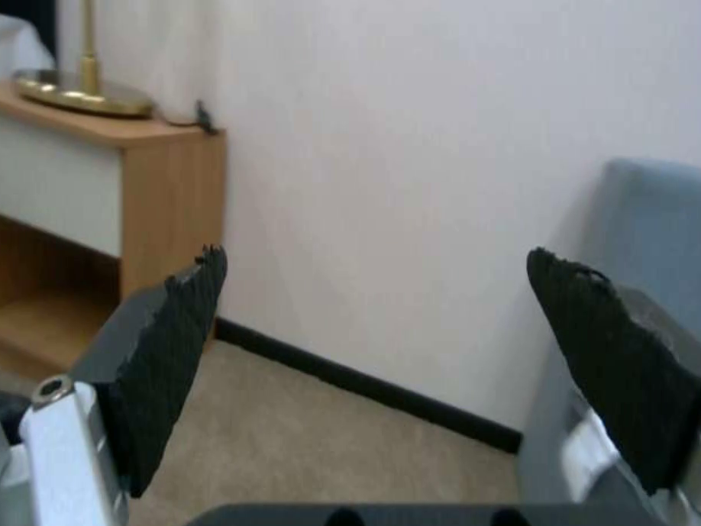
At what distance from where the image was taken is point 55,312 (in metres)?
0.859

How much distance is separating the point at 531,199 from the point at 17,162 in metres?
1.000

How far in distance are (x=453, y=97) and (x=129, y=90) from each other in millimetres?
741

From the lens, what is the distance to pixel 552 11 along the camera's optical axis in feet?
2.403

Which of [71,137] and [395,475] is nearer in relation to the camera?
[71,137]

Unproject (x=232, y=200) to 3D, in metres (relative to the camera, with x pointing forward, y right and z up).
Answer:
(0.967, -0.305, 0.123)

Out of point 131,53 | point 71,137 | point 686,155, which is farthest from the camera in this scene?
point 131,53

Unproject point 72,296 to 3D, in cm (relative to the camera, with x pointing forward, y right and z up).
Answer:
(91.7, -68.8, -6.2)

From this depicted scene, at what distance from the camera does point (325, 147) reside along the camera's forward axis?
0.889 m

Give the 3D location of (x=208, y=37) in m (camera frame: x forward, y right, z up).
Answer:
(0.898, -0.344, 0.411)

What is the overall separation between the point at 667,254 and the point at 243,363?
91.3cm

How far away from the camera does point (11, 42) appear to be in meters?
0.876

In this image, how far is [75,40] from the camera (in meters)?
0.961

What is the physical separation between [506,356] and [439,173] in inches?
14.42

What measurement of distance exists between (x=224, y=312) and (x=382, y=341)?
44.2cm

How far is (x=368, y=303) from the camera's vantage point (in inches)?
37.12

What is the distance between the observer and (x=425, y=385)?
3.127ft

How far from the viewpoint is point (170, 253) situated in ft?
2.564

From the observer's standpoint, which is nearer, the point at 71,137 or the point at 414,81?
the point at 71,137

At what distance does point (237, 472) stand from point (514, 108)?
0.793 meters

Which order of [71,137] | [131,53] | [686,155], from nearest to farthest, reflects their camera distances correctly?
[71,137] < [686,155] < [131,53]

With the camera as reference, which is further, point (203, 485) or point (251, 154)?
point (251, 154)

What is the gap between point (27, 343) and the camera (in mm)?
768
